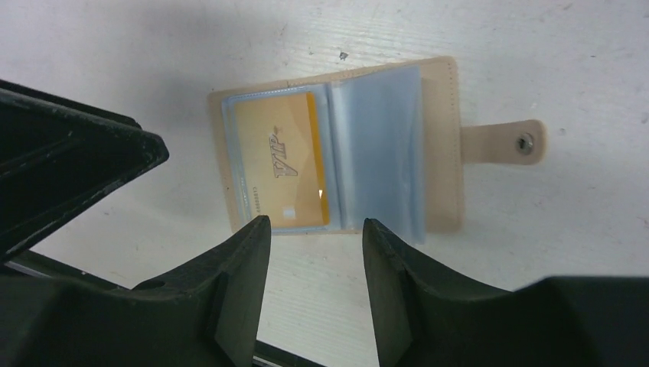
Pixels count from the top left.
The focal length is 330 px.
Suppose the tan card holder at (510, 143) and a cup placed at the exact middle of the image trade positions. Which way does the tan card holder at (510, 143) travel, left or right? Left
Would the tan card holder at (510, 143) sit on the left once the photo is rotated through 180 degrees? Yes
